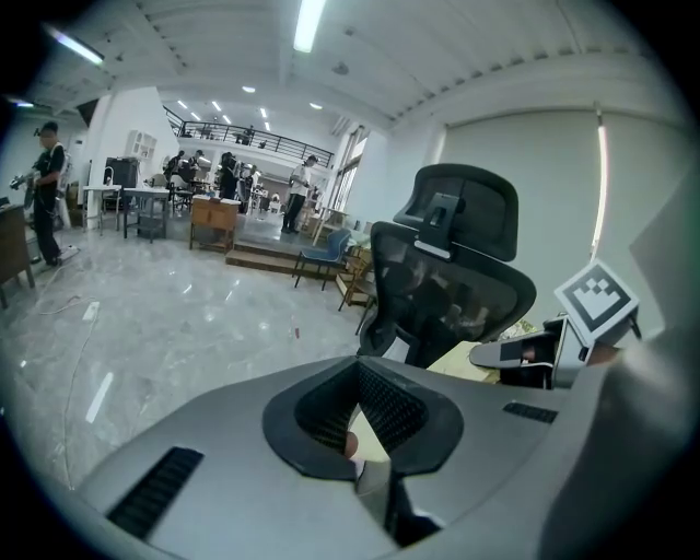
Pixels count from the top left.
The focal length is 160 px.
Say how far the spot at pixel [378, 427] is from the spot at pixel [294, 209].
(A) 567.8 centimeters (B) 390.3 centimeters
B
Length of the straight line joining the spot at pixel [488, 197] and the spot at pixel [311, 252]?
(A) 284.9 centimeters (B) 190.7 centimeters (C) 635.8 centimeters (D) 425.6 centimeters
B
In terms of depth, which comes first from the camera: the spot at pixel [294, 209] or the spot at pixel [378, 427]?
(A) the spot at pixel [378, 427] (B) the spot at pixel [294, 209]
A
